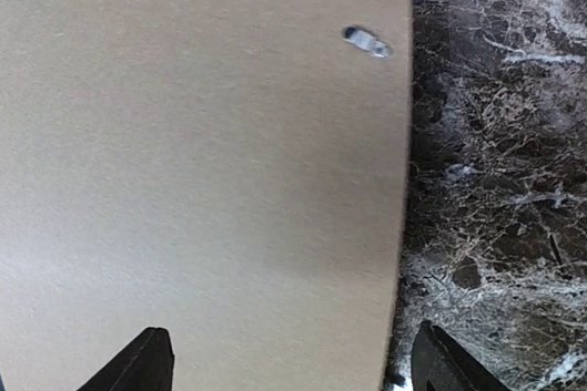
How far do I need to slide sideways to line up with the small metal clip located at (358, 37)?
Right 2.9 cm
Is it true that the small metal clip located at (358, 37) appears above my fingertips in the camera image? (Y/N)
Y
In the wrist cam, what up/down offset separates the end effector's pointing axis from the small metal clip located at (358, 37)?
Up 6.6 cm
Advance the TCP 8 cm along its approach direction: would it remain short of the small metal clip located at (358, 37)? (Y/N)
Y
